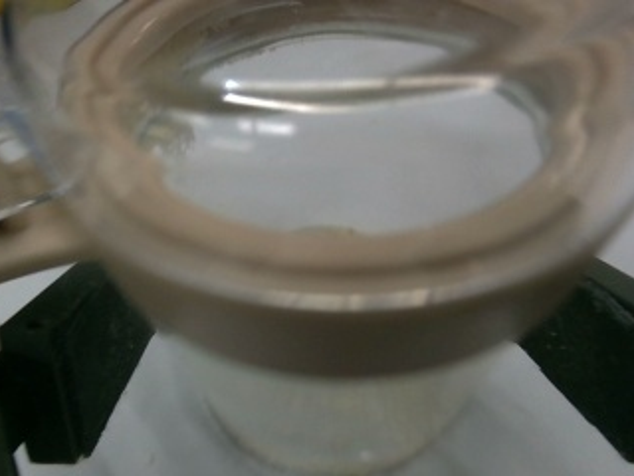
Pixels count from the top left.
Relative to the camera, pixel (508, 405) is deeper than pixel (619, 280) by 4.3 centimeters.
The Euclidean distance from pixel (149, 397) to pixel (537, 455) measures 10.6 centimeters.
Measured from the camera, the closer of pixel (468, 457) and pixel (603, 286) is pixel (603, 286).
The direct distance between pixel (603, 286) and pixel (508, 405) works out to 5.9 centimeters.
Relative to the camera, pixel (149, 397) sits at a depth of 12.3 centimeters.
The camera's distance to pixel (537, 455) comes out to 11.2 centimeters.
